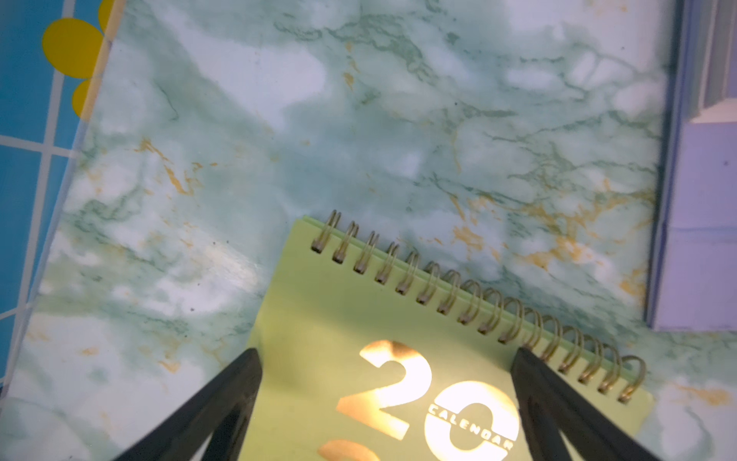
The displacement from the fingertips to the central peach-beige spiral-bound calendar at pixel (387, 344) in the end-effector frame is three millimetres right, zero millimetres up and seven millimetres forward.
